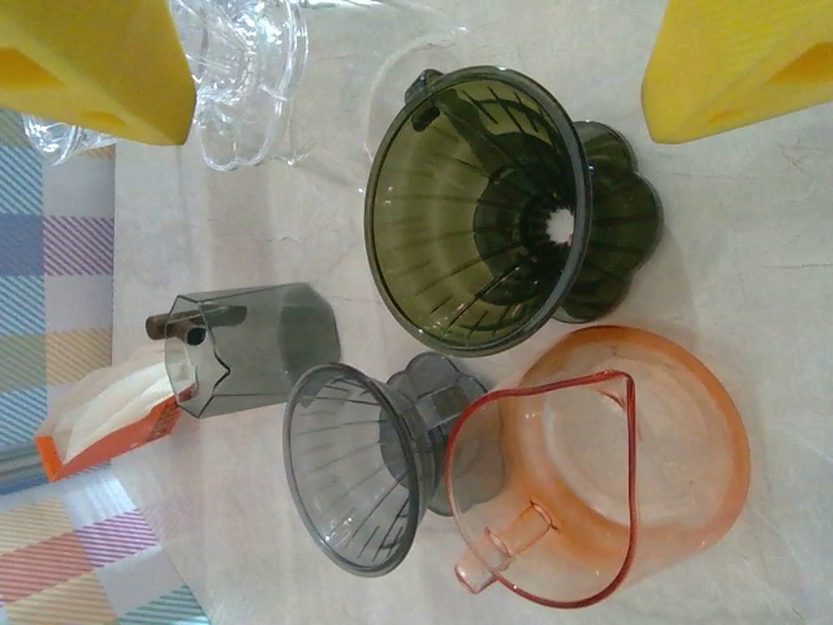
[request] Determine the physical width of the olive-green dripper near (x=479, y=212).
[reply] Roughly 12.6 cm.
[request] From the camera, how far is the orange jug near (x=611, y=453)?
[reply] It's roughly 24.2 cm from the lens.
